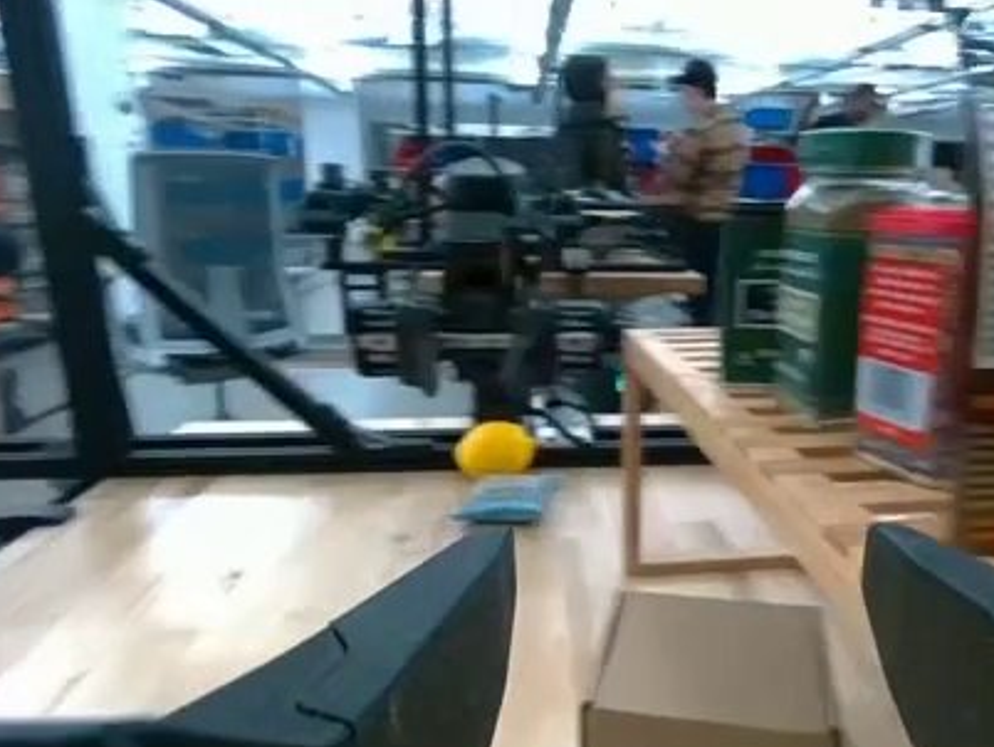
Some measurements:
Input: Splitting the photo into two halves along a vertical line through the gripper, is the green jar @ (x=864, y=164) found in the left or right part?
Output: right
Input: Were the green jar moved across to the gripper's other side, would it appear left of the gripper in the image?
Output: yes
